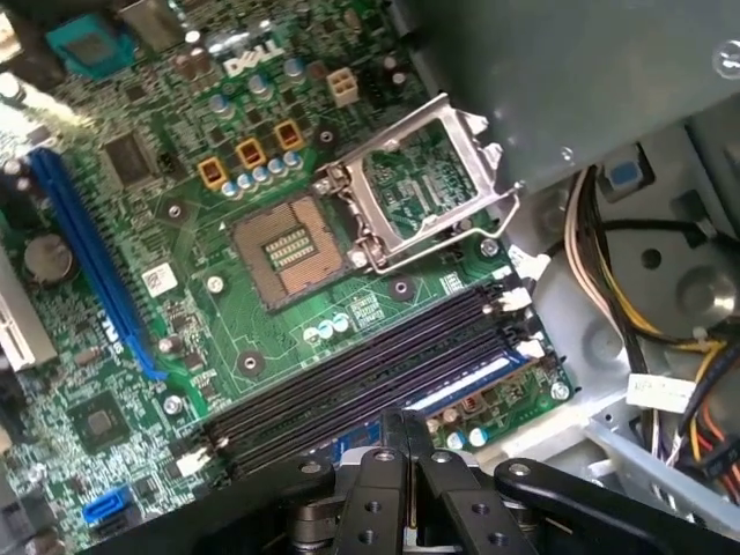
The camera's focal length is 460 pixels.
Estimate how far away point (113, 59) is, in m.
0.195
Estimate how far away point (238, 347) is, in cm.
20.3
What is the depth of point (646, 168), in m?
0.217
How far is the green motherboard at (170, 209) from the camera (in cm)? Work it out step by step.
Physical size ≈ 16.6 cm
Edges: (71, 74), (294, 376)
Size in pixels = √((294 − 71)² + (376 − 74)²) = 375 px
Distance = focal length × physical size / size in pixels = 460 × 16.6 / 375 = 20.4 cm
